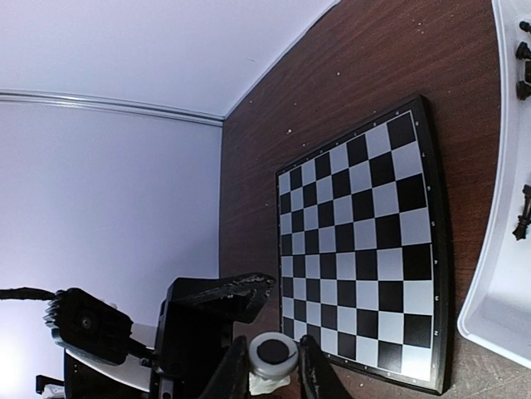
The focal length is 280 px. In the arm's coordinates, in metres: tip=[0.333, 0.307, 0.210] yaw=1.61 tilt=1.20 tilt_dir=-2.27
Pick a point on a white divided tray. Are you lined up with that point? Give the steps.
White divided tray: at (494, 317)
Where the gripper would land if it went straight down: (464, 295)
Offset right in the picture ≈ 0.012 m
Offset up in the picture ≈ -0.025 m
Picture right, in the arm's axes = (cos(yaw), sin(yaw)) = (cos(1.61), sin(1.61)) = (-0.039, 0.999)
Picture up, in the arm's axes = (-sin(yaw), cos(yaw)) = (-0.999, -0.039)
Move = offset right * picture right + offset up * picture up = 0.012 * (-0.039, 0.999) + (-0.025) * (-0.999, -0.039) = (0.025, 0.013) m
New position = tip + move = (0.333, 0.307) + (0.025, 0.013) = (0.358, 0.320) m
Length of the move = sqrt(0.025^2 + 0.013^2) = 0.028 m
Lined up (within 0.02 m)? 0.028 >= 0.02, so no
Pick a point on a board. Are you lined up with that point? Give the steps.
Board: at (366, 251)
Where the gripper would land if it went straight down: (464, 295)
Offset right in the picture ≈ -0.119 m
Offset up in the picture ≈ 0.045 m
Picture right, in the arm's axes = (cos(yaw), sin(yaw)) = (cos(1.61), sin(1.61)) = (-0.039, 0.999)
Picture up, in the arm's axes = (-sin(yaw), cos(yaw)) = (-0.999, -0.039)
Move = offset right * picture right + offset up * picture up = -0.119 * (-0.039, 0.999) + 0.045 * (-0.999, -0.039) = (-0.040, -0.121) m
New position = tip + move = (0.333, 0.307) + (-0.040, -0.121) = (0.293, 0.186) m
Length of the move = sqrt((-0.040)^2 + (-0.121)^2) = 0.127 m
Lined up (within 0.02 m)? 0.127 >= 0.02, so no
